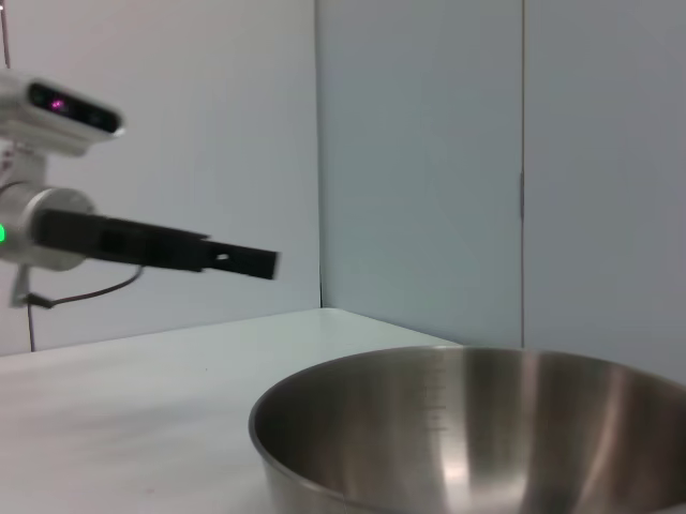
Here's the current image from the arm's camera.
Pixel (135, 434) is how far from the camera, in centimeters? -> 51.2 cm
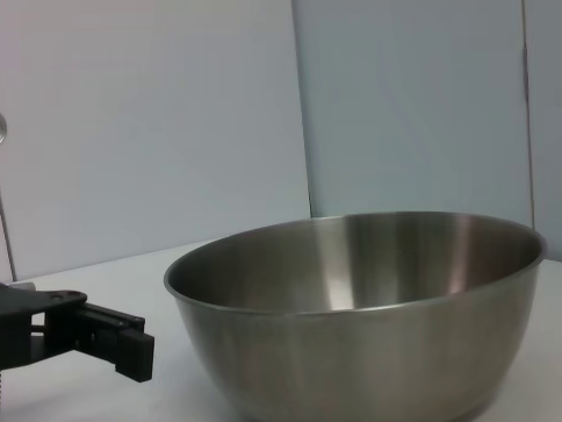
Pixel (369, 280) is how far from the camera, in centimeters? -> 49.2 cm
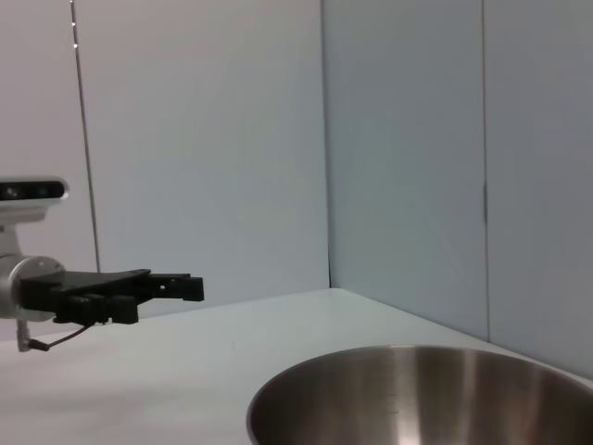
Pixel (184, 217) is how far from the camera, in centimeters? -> 90.6 cm
